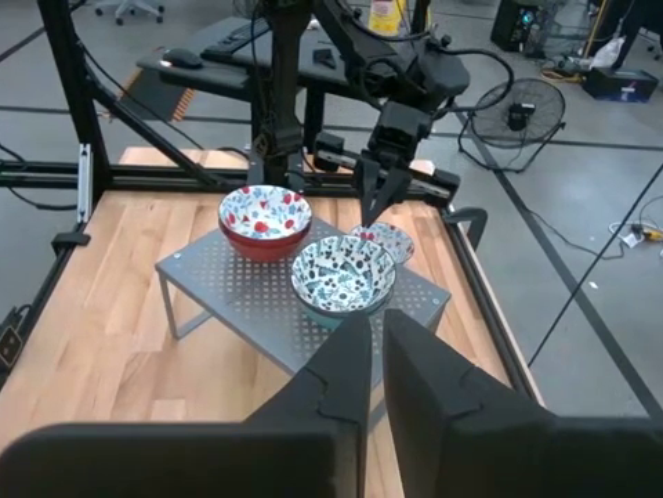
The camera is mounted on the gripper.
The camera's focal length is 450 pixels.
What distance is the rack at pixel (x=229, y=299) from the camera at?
~0.55 m
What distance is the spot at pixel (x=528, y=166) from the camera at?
~2.91 m
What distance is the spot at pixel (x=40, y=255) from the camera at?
~1.77 m
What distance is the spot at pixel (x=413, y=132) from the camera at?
~0.52 m
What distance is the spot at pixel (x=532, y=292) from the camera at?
~2.03 m
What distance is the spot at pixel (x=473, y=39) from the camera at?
~4.81 m
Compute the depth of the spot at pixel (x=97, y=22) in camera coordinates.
~3.93 m
